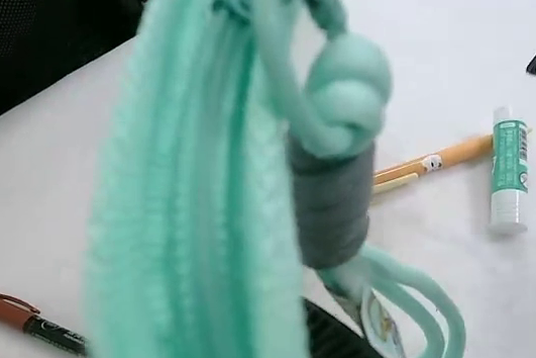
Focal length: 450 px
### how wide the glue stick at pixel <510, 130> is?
0.8 inches

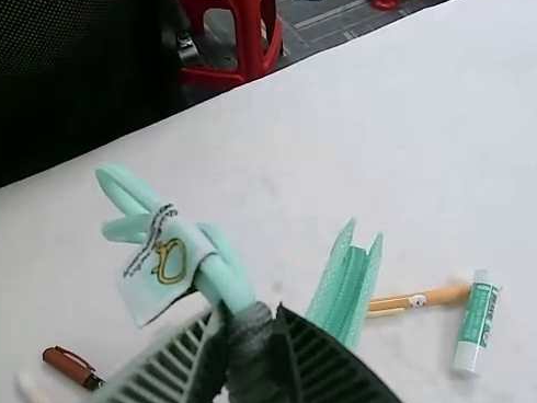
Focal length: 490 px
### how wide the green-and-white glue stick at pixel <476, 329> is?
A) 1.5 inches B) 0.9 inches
B

